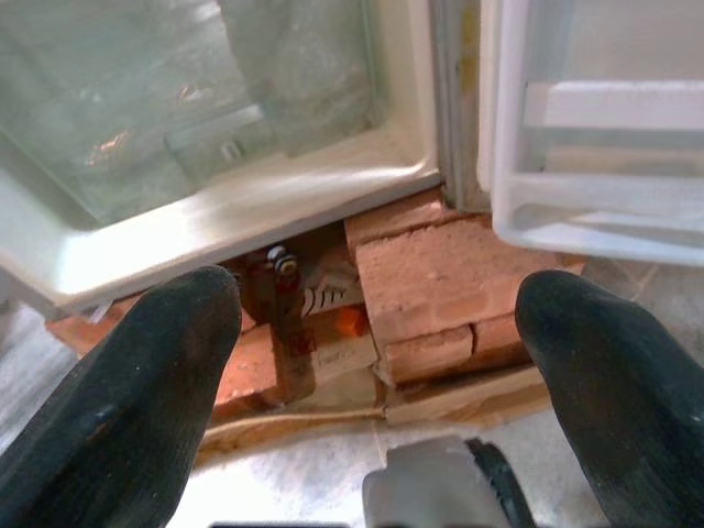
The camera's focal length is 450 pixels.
- camera range to pixel [183, 409]: 2.9 inches.
- true distance pixel [183, 409] to pixel [248, 409]: 19.7 inches.
- measured distance pixel [552, 376] to pixel [190, 151]: 17.8 inches.
